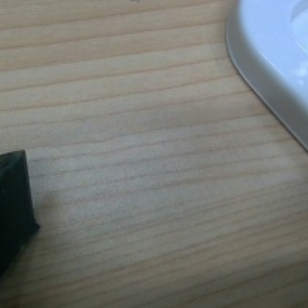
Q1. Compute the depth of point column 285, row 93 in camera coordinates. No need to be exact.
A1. approx. 11 centimetres

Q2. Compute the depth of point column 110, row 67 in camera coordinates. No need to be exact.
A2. approx. 12 centimetres

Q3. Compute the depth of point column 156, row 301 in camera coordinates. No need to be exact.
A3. approx. 9 centimetres

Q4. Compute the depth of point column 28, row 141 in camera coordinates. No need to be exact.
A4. approx. 11 centimetres

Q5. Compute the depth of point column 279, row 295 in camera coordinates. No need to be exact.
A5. approx. 9 centimetres

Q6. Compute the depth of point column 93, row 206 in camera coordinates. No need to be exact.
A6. approx. 10 centimetres

